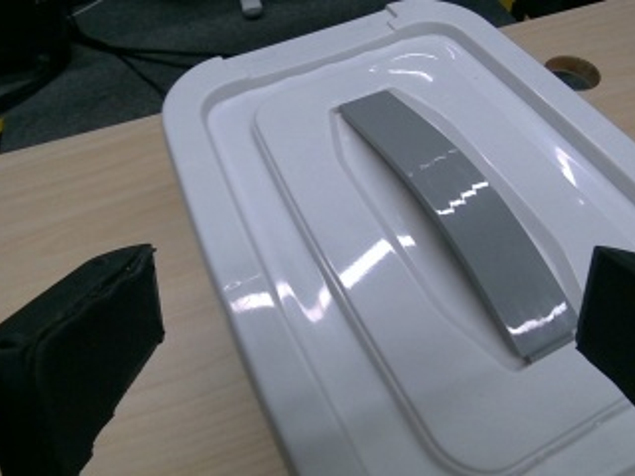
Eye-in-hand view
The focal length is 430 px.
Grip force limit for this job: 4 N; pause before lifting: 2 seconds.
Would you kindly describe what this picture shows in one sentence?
A white plastic lid with a grey handle sits on a light wood-look table, with two dark gripper fingers at the sides of the view.
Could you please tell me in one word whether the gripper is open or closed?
Open
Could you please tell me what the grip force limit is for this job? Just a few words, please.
4 N
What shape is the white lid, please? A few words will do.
Rectangular with rounded corners
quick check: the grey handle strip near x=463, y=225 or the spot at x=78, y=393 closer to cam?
spot at x=78, y=393
